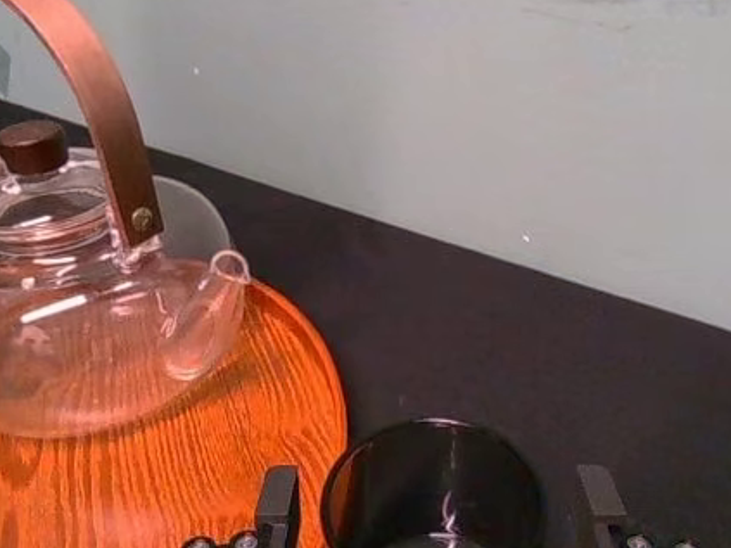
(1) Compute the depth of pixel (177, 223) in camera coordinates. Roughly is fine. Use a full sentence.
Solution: Seen from the camera, pixel (177, 223) lies at a depth of 311 millimetres.
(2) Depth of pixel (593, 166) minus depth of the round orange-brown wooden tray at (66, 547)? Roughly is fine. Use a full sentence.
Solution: Relative to the round orange-brown wooden tray at (66, 547), pixel (593, 166) is further back by 103 millimetres.
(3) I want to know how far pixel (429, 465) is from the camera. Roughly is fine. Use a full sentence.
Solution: From the viewpoint of this photo, pixel (429, 465) is 236 millimetres away.
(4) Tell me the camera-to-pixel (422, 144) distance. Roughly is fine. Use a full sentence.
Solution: The estimated depth of pixel (422, 144) from the camera is 440 millimetres.
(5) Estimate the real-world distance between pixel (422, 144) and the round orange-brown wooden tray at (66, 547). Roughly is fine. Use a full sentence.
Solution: A straight line from pixel (422, 144) to the round orange-brown wooden tray at (66, 547) would be 298 millimetres long.
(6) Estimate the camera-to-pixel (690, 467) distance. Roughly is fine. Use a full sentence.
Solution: Seen from the camera, pixel (690, 467) lies at a depth of 275 millimetres.
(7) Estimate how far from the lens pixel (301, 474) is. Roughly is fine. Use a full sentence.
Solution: Relative to the camera, pixel (301, 474) sits at a depth of 287 millimetres.
